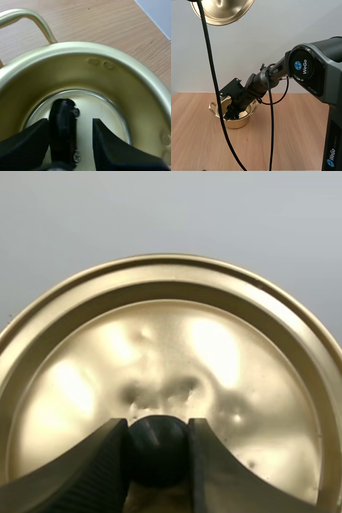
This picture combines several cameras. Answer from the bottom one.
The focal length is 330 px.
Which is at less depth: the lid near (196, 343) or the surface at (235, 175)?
The lid near (196, 343)
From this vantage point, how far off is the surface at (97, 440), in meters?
0.101 meters
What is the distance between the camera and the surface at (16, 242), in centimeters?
38.6 centimeters
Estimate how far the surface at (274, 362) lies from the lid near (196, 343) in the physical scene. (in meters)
0.038 meters
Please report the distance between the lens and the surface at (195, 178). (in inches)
16.7 inches
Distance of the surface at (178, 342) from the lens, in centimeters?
15.7 centimeters
